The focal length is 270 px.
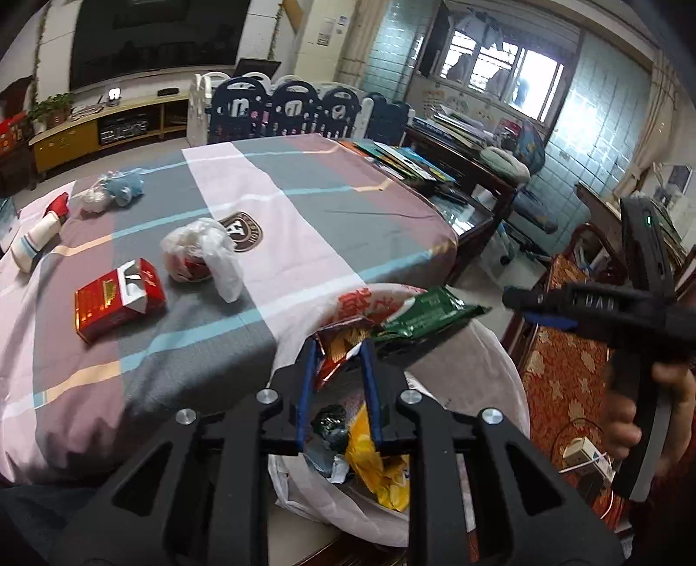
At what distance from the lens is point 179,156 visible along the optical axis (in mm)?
472

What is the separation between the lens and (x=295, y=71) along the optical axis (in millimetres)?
2018

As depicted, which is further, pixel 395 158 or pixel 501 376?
pixel 395 158

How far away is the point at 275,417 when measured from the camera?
0.07 m

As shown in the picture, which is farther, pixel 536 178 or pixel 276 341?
pixel 536 178

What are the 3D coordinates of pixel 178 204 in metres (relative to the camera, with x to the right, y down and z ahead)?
(-0.241, -0.114, 0.345)

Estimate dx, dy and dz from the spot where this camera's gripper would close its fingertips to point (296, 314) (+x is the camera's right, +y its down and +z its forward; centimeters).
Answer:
(-3.9, 0.0, 13.2)

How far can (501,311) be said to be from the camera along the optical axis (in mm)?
1130

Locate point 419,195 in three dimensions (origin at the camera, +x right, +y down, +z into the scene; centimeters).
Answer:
(17.2, -17.5, 51.7)

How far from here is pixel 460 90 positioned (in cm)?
265.9

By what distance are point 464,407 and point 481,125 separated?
1082 millimetres

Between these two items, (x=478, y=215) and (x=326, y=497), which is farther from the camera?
(x=478, y=215)

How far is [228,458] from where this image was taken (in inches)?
1.96

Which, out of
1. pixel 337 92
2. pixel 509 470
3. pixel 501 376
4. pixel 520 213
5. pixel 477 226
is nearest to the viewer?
pixel 509 470

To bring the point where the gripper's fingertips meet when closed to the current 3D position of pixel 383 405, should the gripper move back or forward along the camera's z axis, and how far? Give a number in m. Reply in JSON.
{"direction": "back", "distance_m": 0.058}

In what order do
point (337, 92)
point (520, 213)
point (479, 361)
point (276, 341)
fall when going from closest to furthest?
point (276, 341) < point (479, 361) < point (520, 213) < point (337, 92)

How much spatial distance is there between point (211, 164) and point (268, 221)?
241 millimetres

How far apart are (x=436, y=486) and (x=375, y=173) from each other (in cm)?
60.8

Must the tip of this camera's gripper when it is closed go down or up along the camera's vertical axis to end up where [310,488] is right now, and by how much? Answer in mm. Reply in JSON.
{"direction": "down", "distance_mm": 109}

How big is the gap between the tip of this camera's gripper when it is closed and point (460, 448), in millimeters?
80

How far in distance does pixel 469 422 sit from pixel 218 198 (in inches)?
16.60

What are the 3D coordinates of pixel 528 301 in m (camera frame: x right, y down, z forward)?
(0.145, 0.016, 0.164)

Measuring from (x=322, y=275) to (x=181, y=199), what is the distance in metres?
0.26

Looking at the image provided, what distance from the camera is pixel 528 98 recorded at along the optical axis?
213.7 centimetres

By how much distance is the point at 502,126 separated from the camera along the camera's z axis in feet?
7.98

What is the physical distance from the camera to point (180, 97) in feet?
4.93

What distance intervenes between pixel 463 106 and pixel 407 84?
47.33 inches
